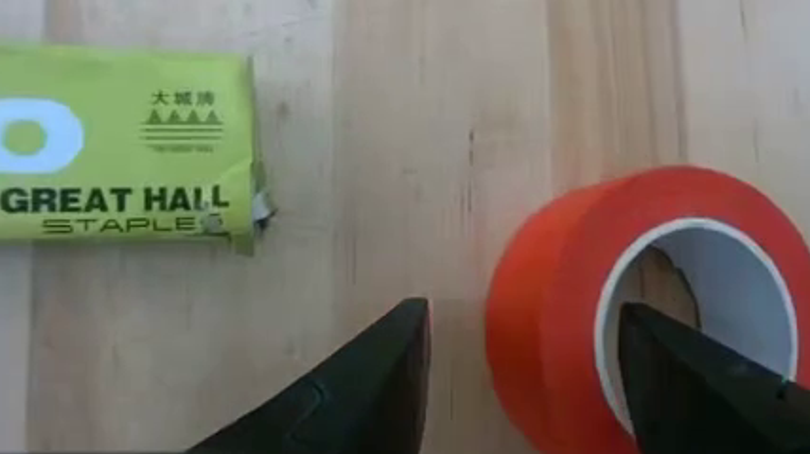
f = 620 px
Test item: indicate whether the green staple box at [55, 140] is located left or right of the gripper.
Left

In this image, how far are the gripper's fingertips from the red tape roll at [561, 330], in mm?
20 mm

